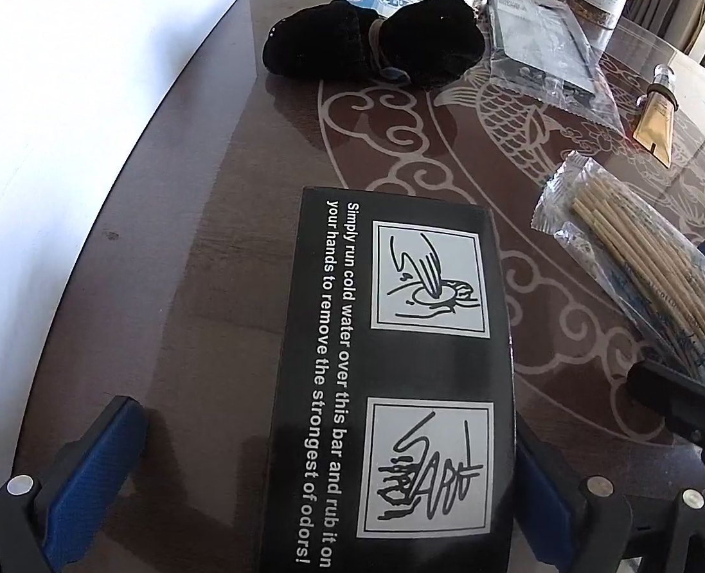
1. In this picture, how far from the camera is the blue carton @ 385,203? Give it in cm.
Not found.
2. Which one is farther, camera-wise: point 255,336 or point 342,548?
Point 255,336.
